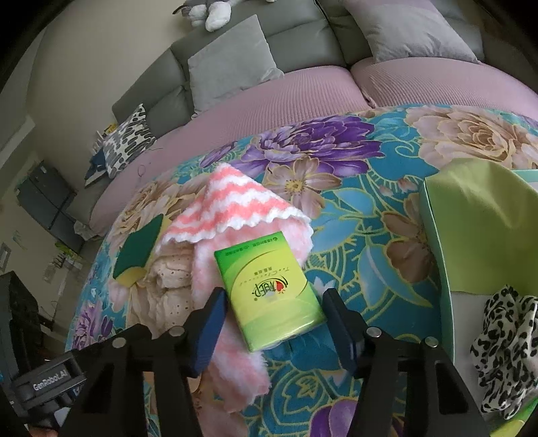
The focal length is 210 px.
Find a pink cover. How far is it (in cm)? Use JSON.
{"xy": [269, 97], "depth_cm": 43.3}
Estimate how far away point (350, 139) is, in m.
0.207
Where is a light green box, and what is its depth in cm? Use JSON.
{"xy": [443, 297], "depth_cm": 8.0}
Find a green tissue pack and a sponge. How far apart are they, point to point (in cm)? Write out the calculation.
Green tissue pack: pixel (269, 289), depth ≈ 10.9 cm
Sponge: pixel (138, 249), depth ≈ 20.7 cm
Gap in the image plane ≈ 15.7 cm
Depth gap = 20.7 - 10.9 = 9.8 cm
Distance = √(gap in the image plane² + depth gap²) = √(15.7² + 9.8²) = 18.5 cm
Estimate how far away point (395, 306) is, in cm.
10.4
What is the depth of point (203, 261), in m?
0.133
